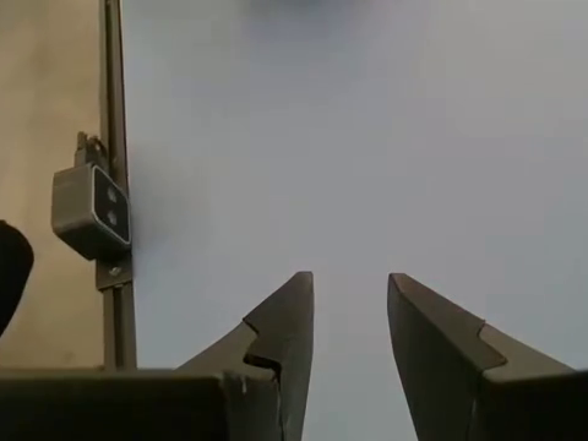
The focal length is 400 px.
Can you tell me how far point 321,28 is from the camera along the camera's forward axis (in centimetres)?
42.6

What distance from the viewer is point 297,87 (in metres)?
0.375

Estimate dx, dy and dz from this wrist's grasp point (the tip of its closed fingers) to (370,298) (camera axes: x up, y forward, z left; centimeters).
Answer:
(-3.3, 15.4, -3.6)

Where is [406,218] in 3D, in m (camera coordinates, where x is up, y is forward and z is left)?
(0.001, 0.293, -0.084)

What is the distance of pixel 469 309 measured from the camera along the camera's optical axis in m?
0.256

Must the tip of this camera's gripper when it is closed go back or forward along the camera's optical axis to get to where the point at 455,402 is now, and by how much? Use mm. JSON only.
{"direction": "back", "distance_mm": 44}

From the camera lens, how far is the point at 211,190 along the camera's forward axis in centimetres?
31.5

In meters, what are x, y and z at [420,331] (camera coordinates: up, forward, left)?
(-0.022, 0.078, -0.025)

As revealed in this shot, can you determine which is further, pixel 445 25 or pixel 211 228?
pixel 445 25

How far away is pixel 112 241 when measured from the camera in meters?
0.255

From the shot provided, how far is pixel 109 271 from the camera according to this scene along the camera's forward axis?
0.270m

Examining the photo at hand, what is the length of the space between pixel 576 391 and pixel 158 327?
0.253 m

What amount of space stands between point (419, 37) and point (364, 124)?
145mm

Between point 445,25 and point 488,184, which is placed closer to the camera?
point 488,184

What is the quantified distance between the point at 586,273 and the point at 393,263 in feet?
0.429

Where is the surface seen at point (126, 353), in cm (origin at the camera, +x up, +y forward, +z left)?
(-8.2, 24.8, 10.3)

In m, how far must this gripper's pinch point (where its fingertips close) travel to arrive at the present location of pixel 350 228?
0.185

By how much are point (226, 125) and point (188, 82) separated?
0.073m

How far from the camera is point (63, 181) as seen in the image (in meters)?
0.249

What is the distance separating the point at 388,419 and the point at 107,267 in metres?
0.203

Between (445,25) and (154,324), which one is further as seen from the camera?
(445,25)

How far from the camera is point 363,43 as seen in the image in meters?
0.408

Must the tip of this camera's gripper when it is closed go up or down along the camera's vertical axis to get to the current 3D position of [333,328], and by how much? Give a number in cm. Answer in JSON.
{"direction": "down", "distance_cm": 5.1}

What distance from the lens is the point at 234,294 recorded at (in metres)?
0.270

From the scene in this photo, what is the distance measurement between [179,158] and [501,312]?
0.270 metres
